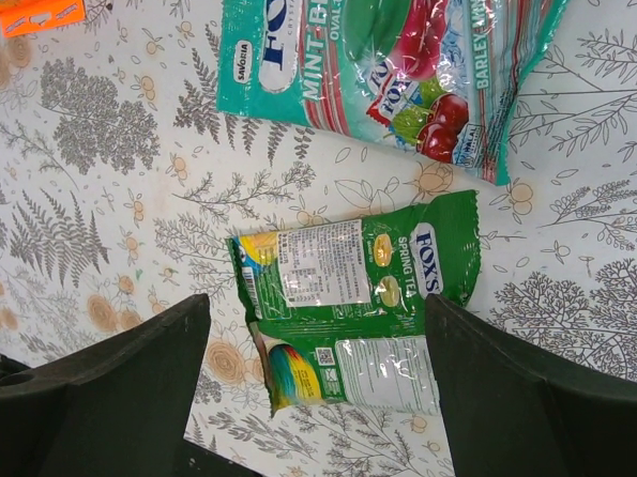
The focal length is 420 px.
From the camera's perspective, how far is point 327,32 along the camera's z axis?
211 mm

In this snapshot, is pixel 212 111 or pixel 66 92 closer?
pixel 212 111

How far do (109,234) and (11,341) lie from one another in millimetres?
268

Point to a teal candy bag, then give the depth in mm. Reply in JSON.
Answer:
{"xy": [383, 52], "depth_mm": 201}

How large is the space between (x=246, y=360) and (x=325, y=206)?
151 millimetres

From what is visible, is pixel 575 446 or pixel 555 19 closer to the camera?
pixel 575 446

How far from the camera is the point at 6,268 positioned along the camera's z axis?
1.500 ft

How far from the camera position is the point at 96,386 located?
0.074 m

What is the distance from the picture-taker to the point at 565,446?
2.46 inches

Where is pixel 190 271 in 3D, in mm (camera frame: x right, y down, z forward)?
(-102, 26, 334)

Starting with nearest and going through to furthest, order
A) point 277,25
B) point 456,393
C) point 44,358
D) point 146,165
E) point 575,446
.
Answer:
point 575,446
point 456,393
point 277,25
point 146,165
point 44,358

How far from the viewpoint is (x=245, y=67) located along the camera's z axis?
0.249 metres

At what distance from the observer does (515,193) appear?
216mm

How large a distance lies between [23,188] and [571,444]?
0.475m

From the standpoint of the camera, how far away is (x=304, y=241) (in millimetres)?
260

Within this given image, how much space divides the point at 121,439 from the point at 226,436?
327 mm

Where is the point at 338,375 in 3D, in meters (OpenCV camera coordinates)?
(0.013, 0.086, 0.261)

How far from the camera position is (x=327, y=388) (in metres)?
0.267
